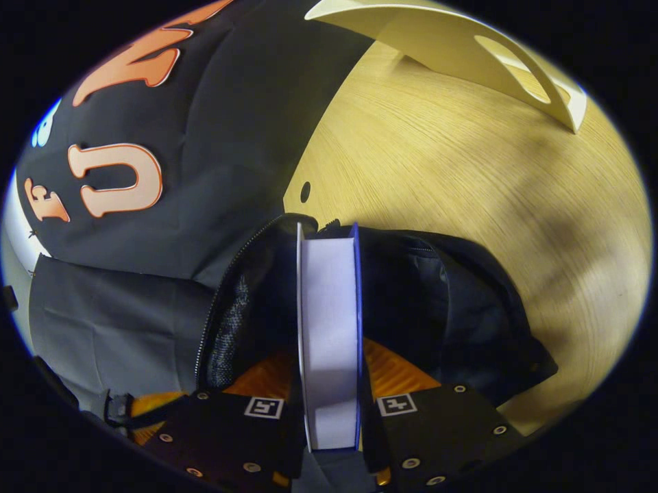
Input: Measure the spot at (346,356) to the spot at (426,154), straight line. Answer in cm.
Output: Approximately 24.1 cm
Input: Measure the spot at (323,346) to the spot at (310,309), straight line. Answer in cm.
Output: Approximately 2.5 cm
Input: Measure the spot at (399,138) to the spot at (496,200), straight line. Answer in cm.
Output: Approximately 16.5 cm
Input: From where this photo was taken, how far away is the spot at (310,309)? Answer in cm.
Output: Approximately 11.8 cm
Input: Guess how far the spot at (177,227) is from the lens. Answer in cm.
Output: Approximately 59.1 cm
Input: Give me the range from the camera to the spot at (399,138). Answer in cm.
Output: Approximately 25.1 cm
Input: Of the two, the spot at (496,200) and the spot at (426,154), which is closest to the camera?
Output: The spot at (496,200)
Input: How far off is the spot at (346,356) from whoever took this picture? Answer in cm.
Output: Approximately 10.9 cm
